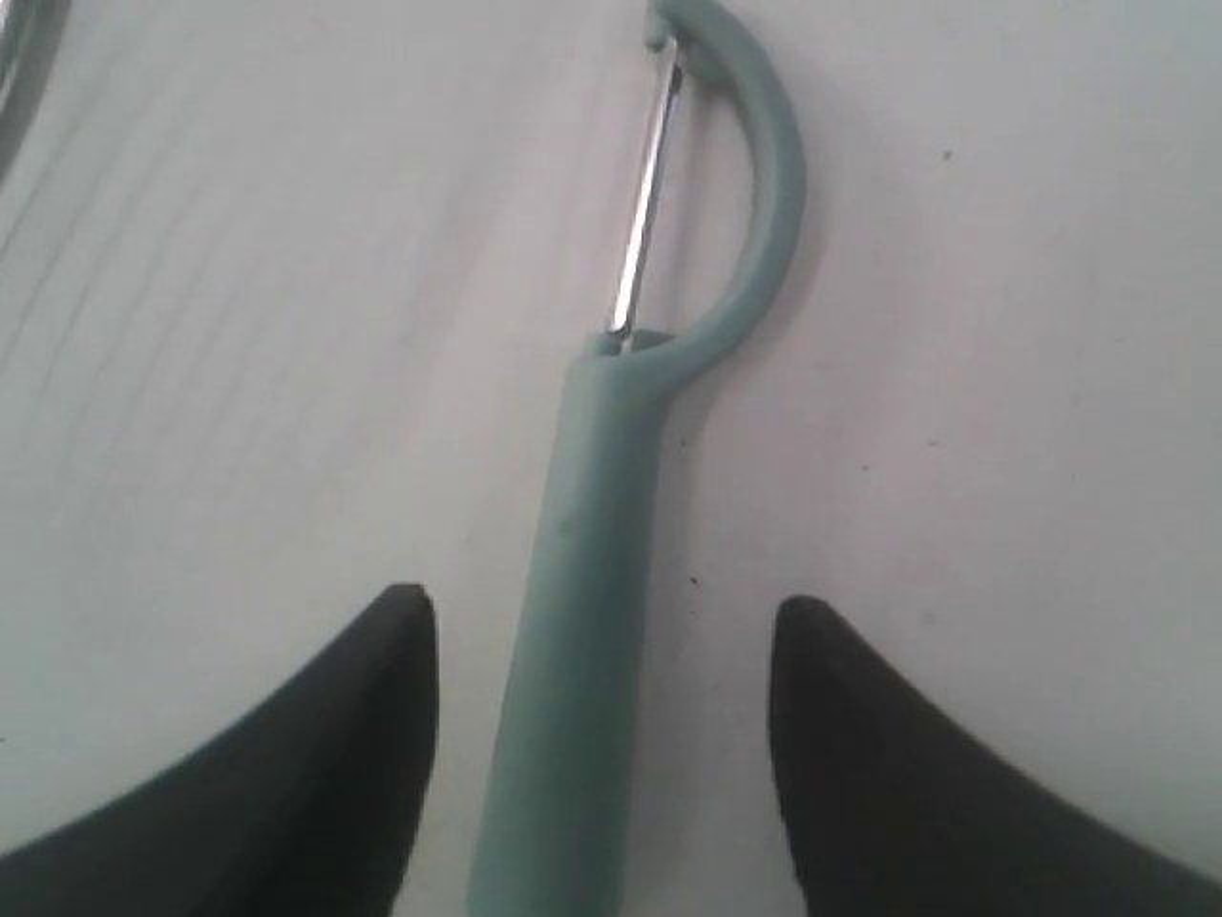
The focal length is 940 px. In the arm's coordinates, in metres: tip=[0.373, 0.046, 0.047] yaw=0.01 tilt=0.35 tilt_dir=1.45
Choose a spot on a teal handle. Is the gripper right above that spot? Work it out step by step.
Teal handle: pixel (594, 574)
Spot straight below the gripper: (592, 622)
Gap right in the image ≈ 0.000 m
Gap up in the image ≈ 0.008 m
Image right, in the arm's axes = (cos(yaw), sin(yaw)) = (cos(0.01), sin(0.01)) = (1.000, 0.010)
Image up, in the arm's axes = (-sin(yaw), cos(yaw)) = (-0.010, 1.000)
Move = gap right × image right + gap up × image up = 0.000 × (1.000, 0.010) + 0.008 × (-0.010, 1.000) = (0.000, 0.008) m
Target = tip + move = (0.373, 0.046) + (0.000, 0.008) = (0.373, 0.054) m
Length of the move = √(0.000² + 0.008²) = 0.008 m
Lined up (within 0.02 m)? 0.008 < 0.02, so yes
